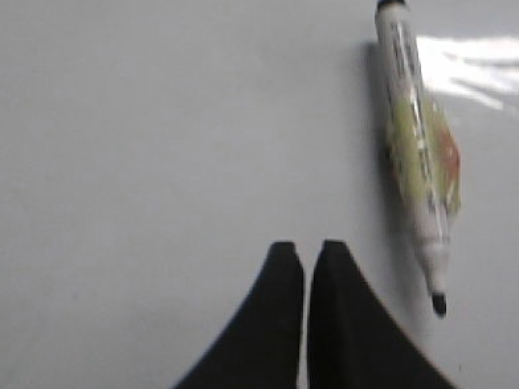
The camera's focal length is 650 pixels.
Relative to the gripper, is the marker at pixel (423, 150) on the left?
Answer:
nope
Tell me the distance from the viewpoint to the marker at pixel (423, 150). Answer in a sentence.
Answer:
From where the picture was taken, the marker at pixel (423, 150) is about 10.1 inches away.
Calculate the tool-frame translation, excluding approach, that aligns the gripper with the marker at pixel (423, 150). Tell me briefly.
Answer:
Go 1.9 inches to the right and 1.4 inches down.
